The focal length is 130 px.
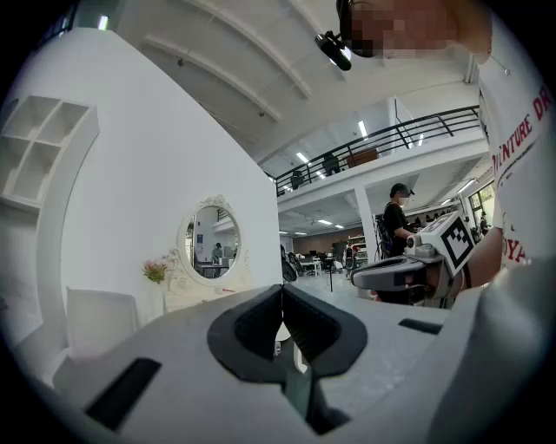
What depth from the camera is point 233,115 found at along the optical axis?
3.777 metres

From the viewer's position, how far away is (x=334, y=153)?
354.3 cm

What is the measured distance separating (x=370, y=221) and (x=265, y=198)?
2.243m

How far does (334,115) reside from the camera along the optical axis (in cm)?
333.0

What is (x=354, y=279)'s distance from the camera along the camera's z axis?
0.558ft

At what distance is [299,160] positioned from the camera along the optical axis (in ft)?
17.925

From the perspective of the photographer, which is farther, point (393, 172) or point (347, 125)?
point (347, 125)

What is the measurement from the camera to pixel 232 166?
126.4 cm

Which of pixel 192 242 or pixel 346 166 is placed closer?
pixel 192 242

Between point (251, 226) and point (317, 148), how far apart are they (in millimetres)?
5015

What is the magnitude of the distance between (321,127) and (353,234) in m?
5.232

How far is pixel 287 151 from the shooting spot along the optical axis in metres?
5.009

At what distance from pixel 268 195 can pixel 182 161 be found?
101.2cm

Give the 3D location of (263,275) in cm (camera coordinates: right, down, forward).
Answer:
(-15.2, 56.0, 128.5)

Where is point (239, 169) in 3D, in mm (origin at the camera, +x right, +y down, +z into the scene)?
(-421, -555, 1330)

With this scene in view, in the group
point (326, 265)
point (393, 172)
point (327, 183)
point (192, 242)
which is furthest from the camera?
point (326, 265)

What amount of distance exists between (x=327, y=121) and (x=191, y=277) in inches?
199.01

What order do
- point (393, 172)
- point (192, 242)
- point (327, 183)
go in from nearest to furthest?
1. point (192, 242)
2. point (393, 172)
3. point (327, 183)

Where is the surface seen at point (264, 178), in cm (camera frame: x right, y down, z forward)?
(-18.3, -56.0, 166.2)

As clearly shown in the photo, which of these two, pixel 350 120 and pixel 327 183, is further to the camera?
pixel 350 120

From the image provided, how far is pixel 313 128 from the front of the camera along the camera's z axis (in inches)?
148.56

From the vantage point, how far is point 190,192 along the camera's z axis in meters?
0.886

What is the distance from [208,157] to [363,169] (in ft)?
9.902
